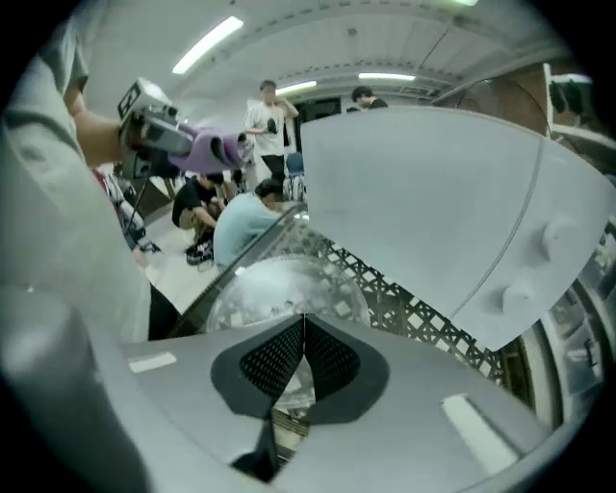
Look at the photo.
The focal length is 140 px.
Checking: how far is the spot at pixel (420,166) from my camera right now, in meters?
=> 0.126 m
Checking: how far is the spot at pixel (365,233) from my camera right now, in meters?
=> 0.243 m
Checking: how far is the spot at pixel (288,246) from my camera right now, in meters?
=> 0.380 m
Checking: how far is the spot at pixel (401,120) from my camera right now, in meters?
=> 0.115 m
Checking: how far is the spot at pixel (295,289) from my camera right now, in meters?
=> 0.267 m
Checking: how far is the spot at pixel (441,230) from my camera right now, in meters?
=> 0.135 m
